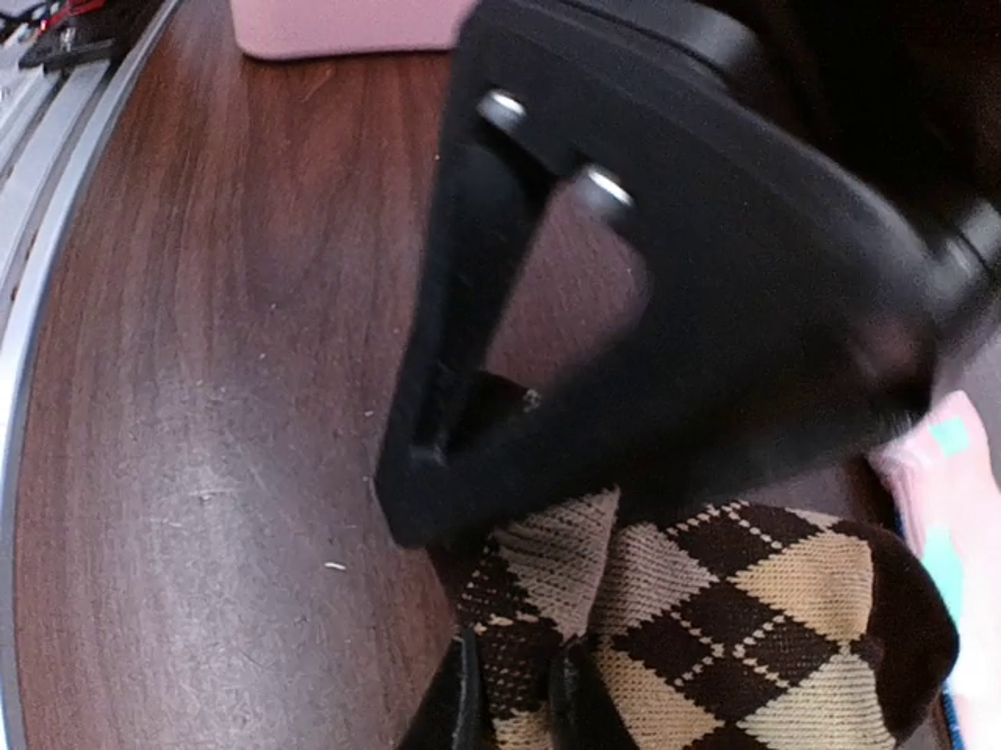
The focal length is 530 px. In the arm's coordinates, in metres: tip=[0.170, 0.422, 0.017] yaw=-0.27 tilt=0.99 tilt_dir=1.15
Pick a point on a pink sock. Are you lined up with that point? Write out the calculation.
Pink sock: at (936, 472)
Going straight down, the gripper lands at: (503, 656)
Error right in the image ≈ 0.150 m
Error up in the image ≈ 0.039 m
Image right, in the arm's axes = (cos(yaw), sin(yaw)) = (cos(-0.27), sin(-0.27)) = (0.964, -0.267)
Image up, in the arm's axes = (-sin(yaw), cos(yaw)) = (0.267, 0.964)
Move = error right × image right + error up × image up = 0.150 × (0.964, -0.267) + 0.039 × (0.267, 0.964) = (0.155, -0.002) m
New position = tip + move = (0.170, 0.422) + (0.155, -0.002) = (0.325, 0.420) m
Length of the move = √(0.155² + (-0.002)²) = 0.155 m
Lined up (within 0.02 m)? 0.155 ≥ 0.02, so no
